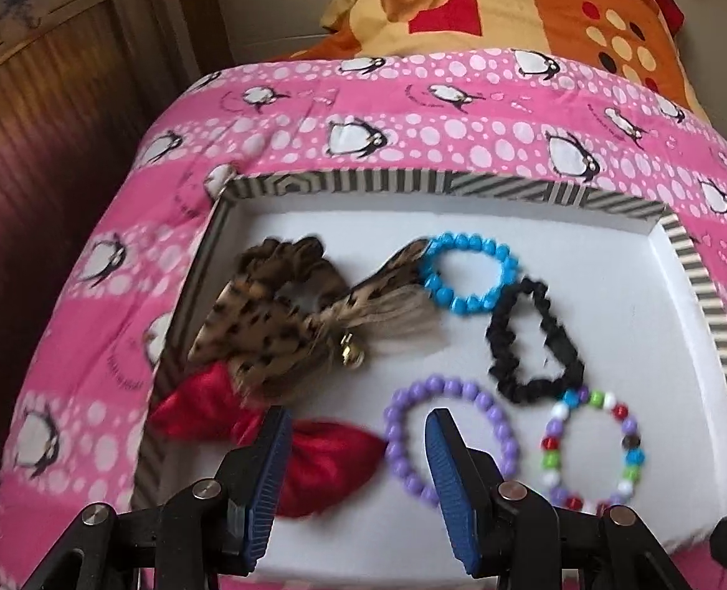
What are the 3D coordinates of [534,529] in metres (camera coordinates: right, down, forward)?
(0.034, 0.046, 0.060)

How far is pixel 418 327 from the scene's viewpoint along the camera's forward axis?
204 millimetres

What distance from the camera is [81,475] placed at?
15.8 cm

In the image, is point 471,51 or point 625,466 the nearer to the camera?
point 625,466

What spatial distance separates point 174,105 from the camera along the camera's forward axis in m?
0.370

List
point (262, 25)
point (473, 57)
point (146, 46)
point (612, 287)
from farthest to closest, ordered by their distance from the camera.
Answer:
point (262, 25) > point (146, 46) > point (473, 57) > point (612, 287)

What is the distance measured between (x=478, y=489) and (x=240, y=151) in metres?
0.308

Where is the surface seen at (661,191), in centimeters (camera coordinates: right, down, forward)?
(28.5, -10.6, 27.8)

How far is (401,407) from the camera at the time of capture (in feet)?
0.583

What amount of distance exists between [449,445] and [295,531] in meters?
0.101

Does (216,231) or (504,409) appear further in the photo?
(216,231)

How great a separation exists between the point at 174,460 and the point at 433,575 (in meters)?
0.133

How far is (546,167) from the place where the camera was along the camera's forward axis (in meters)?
0.290

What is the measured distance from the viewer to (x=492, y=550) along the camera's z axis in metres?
0.060

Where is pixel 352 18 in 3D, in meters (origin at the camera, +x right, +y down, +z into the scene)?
(-0.012, -0.385, 0.432)

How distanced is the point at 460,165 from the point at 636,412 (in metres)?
0.223

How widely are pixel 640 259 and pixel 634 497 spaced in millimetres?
174

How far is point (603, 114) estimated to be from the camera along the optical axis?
315mm

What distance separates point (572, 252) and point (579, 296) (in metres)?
0.037

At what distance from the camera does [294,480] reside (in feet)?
0.478

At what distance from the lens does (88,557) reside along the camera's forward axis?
0.046m

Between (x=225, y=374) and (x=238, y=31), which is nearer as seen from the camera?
(x=225, y=374)

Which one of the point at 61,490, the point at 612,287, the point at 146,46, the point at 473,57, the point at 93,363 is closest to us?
the point at 61,490
